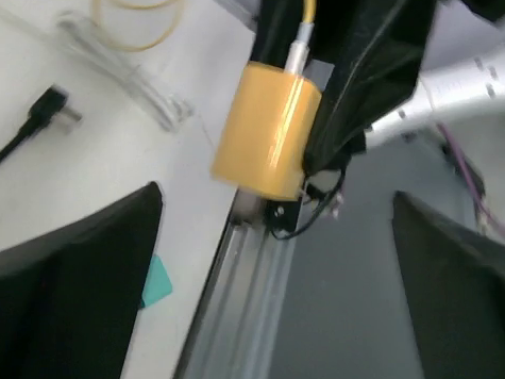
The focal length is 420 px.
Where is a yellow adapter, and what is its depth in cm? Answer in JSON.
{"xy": [259, 153], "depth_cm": 14.5}
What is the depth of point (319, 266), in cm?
55.3
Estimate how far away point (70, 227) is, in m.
0.10
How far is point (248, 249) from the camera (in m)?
0.49
